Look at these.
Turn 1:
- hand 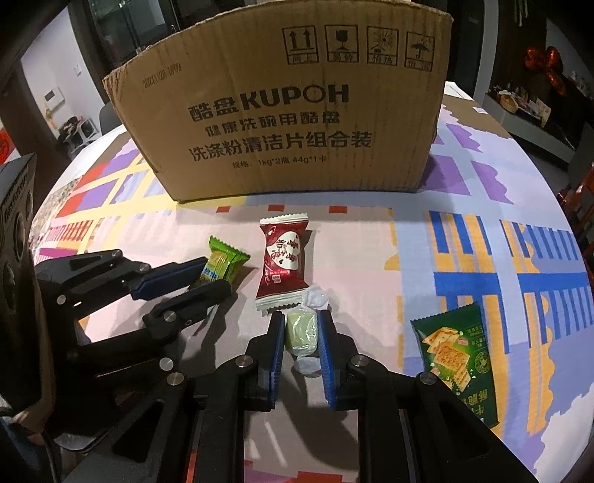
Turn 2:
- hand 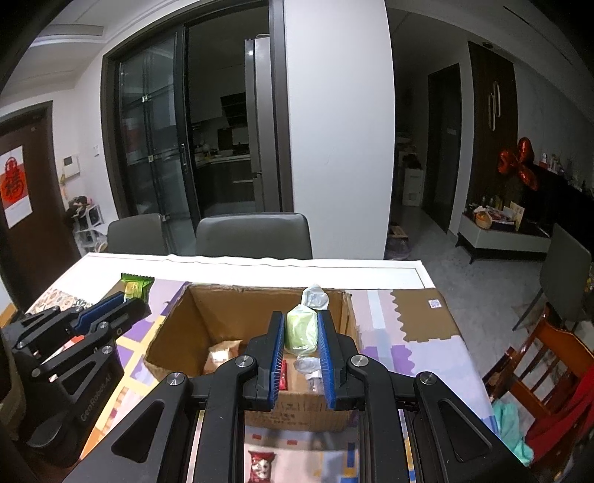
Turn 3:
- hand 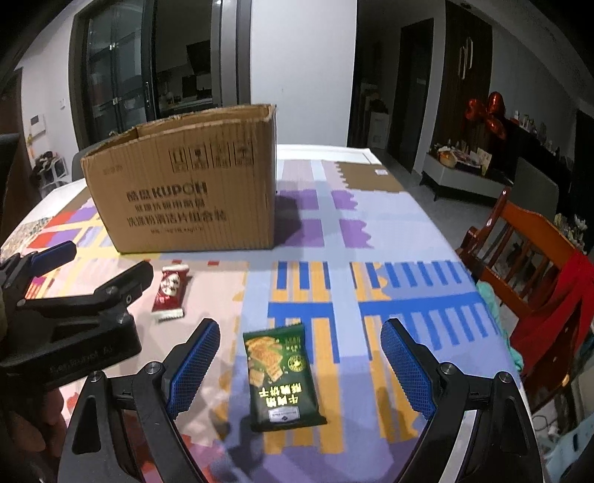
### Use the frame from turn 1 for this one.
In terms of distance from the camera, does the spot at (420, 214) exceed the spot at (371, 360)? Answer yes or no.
yes

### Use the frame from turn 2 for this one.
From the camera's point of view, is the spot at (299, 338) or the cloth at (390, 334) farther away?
The cloth at (390, 334), by depth.

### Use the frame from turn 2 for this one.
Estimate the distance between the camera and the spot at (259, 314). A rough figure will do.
About 326mm from the camera.

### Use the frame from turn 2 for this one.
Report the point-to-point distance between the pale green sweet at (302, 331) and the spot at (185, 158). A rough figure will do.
approx 1639mm

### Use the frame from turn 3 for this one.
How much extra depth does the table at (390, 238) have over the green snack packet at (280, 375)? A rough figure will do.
144mm farther.

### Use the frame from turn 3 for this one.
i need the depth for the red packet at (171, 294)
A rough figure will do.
Its depth is about 197mm.

